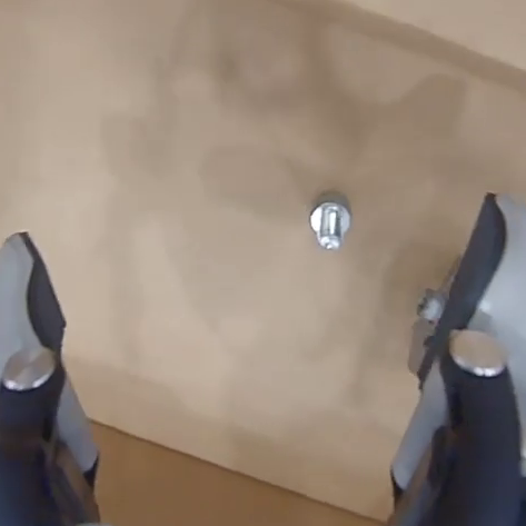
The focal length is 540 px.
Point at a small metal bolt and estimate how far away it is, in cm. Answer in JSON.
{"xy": [333, 226], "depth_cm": 16.7}
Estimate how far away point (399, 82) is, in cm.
15.0
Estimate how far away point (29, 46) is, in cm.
16.0
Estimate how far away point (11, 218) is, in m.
0.193
